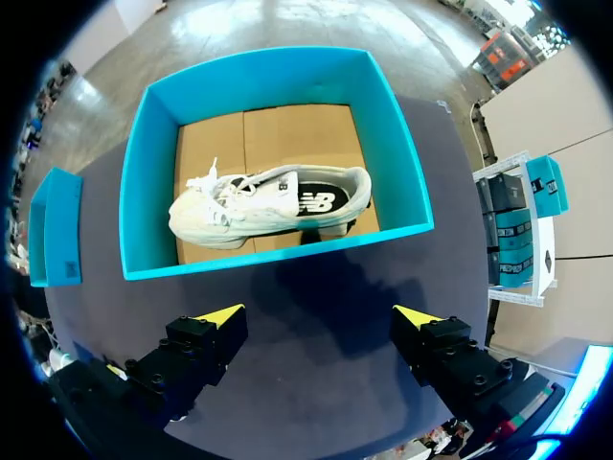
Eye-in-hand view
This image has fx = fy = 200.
Operator: 12 cm — is pixel (239, 287) closer than that to the camera?
Robot: no
Operator: 60 cm — is pixel (321, 84) closer than that to the camera?
Robot: yes
Operator: 51 cm — is pixel (383, 178) closer than that to the camera?
Robot: yes
